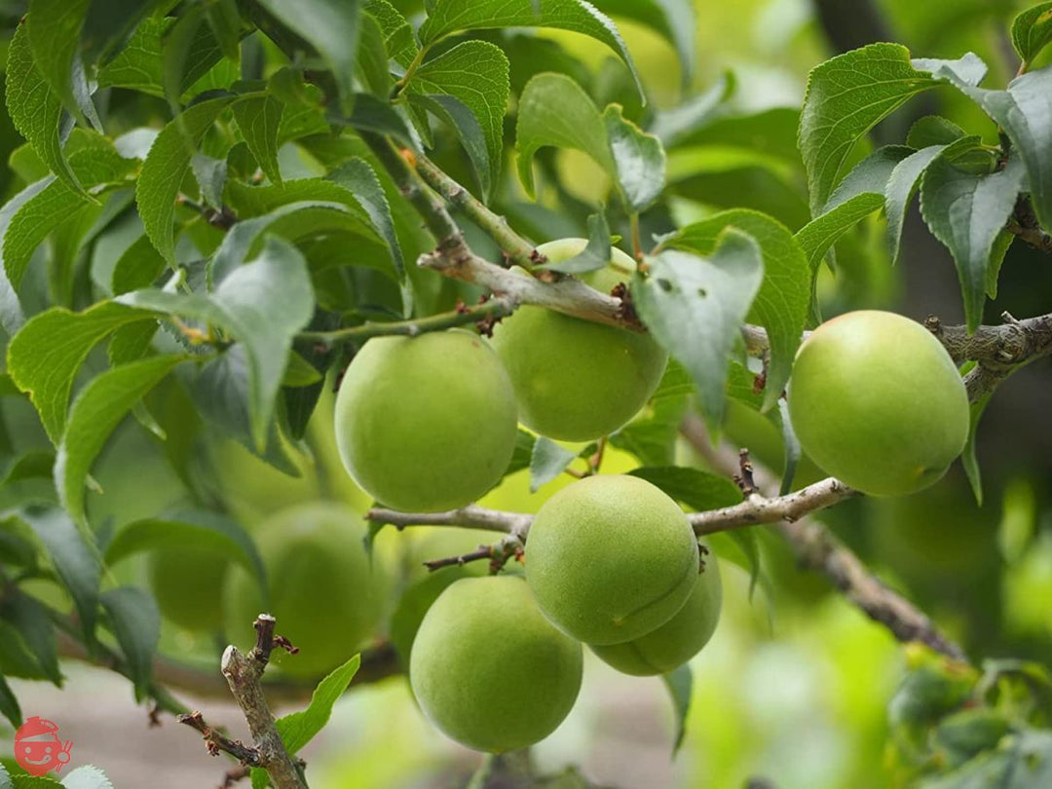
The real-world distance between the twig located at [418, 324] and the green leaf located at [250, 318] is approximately 0.057 m.
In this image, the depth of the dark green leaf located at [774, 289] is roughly 0.408 m.
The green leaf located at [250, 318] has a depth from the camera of 0.361 m.
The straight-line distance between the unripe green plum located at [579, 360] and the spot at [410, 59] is 0.090 m.
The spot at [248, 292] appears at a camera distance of 0.369 m.
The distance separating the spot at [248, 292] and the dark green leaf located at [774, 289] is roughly 0.112 m.
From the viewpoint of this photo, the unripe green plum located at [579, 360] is 0.423 m away.
